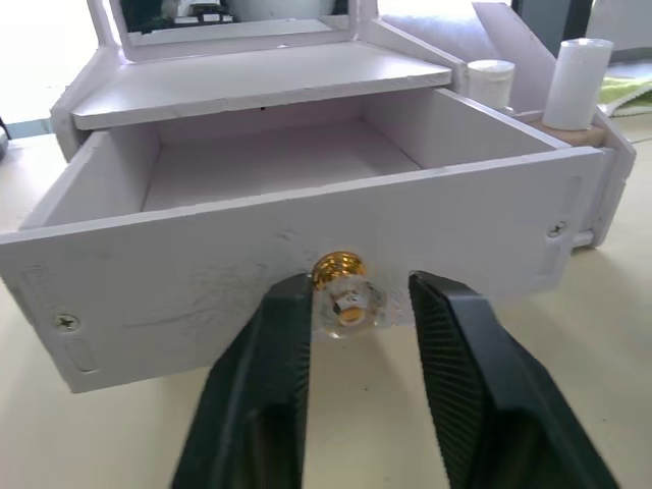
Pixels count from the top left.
Input: How far into the scene is the spot at pixel (639, 305), counting from the camera? No need to be exact. Say it as you would aloud.
Output: twenty-one centimetres
Input: Work out how far the knob at pixel (343, 289) is from the camera's viewpoint. No need to be exact. Say it as you would aloud.
Output: ten centimetres
Input: Looking at this photo, what's the depth of the spot at pixel (326, 78)? No need to be exact. Say it as you would aloud.
Output: sixteen centimetres
Input: For this image, determine the depth of the spot at pixel (259, 53). No need to be exact. Say it as you would aloud.
Output: twenty-three centimetres
Input: How far off is the spot at pixel (515, 277) from whoever took this picture? No need to be exact. Say it as you would aloud.
Output: twelve centimetres
Input: What distance separates the spot at pixel (383, 88) from the camera? No need to be exact. Say it as you would aloud.
Output: sixteen centimetres
Input: Depth order question: does the spot at pixel (162, 163) come after the spot at pixel (322, 234) going away from the camera? (Y/N)
Output: Y
